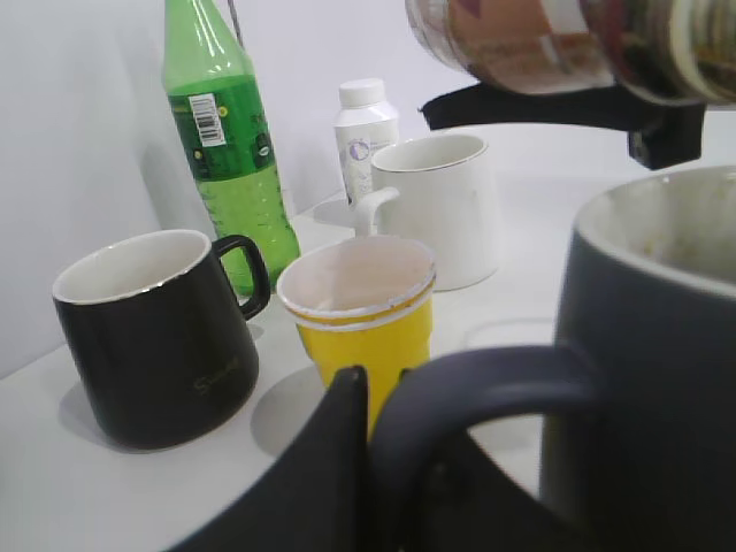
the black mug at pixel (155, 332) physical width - 11.5 centimeters
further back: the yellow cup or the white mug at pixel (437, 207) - the white mug
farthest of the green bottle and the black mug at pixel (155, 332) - the green bottle
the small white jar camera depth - 49.5 centimeters
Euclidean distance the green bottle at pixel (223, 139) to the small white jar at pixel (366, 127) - 15.1 centimeters
